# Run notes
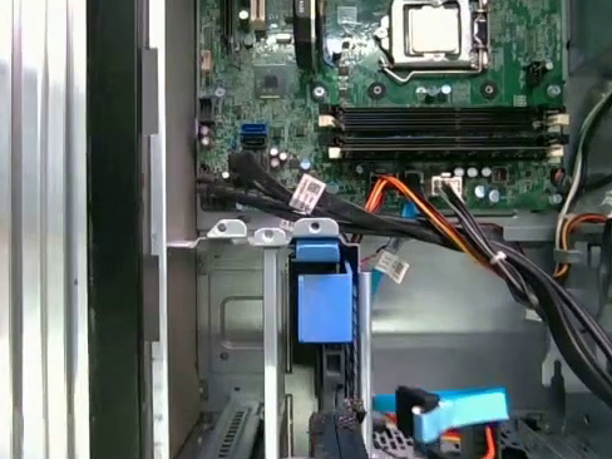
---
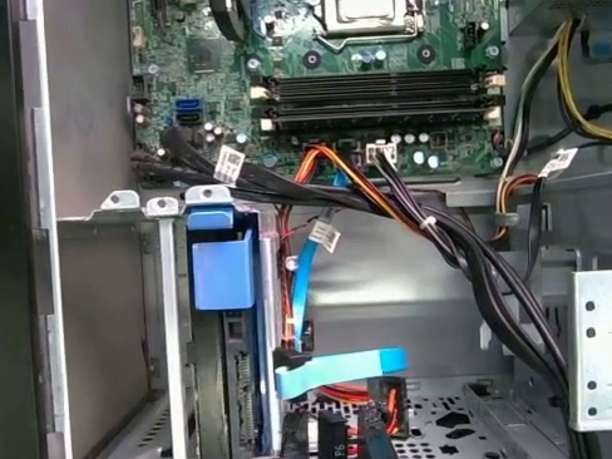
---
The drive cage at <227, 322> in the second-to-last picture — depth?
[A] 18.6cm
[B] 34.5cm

[B] 34.5cm

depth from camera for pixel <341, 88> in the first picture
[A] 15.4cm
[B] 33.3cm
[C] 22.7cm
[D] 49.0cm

[B] 33.3cm

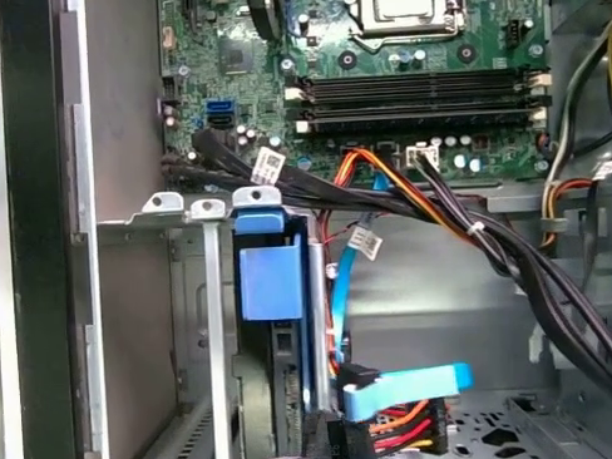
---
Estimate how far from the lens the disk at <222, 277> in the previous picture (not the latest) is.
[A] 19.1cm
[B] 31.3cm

[A] 19.1cm

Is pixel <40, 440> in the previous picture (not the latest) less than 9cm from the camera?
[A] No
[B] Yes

[A] No

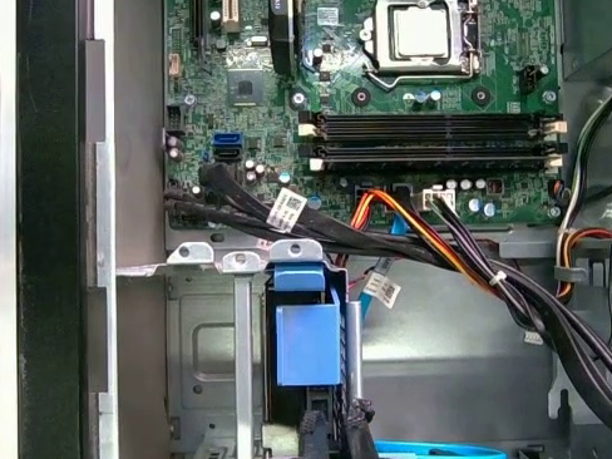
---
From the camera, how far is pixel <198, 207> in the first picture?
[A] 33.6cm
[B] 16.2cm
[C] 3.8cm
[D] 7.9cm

[A] 33.6cm

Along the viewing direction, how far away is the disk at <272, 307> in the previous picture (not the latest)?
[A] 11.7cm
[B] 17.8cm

[B] 17.8cm

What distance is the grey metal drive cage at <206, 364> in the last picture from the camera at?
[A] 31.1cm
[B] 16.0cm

[A] 31.1cm

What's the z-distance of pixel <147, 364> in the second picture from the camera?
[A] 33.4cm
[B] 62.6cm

[A] 33.4cm

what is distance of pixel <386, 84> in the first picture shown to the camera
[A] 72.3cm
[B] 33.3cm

[B] 33.3cm

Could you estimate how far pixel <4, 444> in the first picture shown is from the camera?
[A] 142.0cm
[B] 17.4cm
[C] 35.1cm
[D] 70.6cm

[C] 35.1cm

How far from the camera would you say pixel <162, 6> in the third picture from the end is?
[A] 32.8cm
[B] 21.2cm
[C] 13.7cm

[A] 32.8cm

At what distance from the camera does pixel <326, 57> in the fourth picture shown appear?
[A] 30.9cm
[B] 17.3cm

[A] 30.9cm

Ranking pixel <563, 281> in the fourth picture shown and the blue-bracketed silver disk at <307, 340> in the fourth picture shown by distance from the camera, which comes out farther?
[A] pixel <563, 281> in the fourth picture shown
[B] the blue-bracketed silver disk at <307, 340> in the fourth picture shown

[A] pixel <563, 281> in the fourth picture shown

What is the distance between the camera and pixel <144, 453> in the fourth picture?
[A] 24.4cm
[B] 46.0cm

[A] 24.4cm

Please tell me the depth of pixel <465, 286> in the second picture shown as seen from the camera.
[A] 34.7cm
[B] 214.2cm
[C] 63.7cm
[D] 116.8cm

[A] 34.7cm

